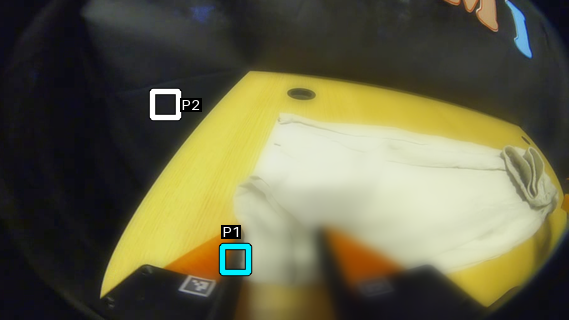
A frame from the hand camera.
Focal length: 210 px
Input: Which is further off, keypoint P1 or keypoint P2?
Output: Keypoint P2.
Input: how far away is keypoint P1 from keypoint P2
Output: 527 millimeters.
